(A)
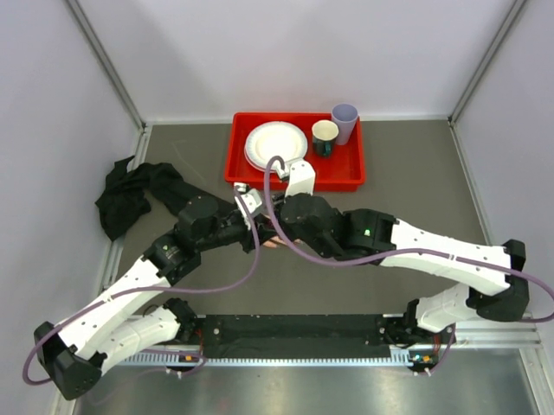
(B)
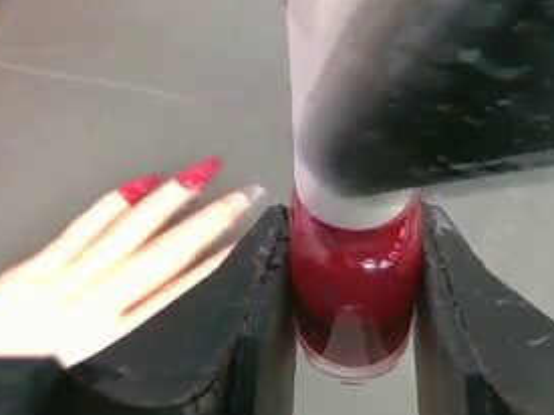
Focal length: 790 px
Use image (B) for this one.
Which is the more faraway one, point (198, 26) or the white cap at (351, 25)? point (198, 26)
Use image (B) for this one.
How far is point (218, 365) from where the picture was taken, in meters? about 0.081 m
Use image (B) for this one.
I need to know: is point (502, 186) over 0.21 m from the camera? yes
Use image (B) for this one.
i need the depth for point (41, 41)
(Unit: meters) about 0.421 m
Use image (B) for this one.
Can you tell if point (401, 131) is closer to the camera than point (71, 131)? yes
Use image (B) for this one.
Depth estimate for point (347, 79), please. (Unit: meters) about 0.080 m
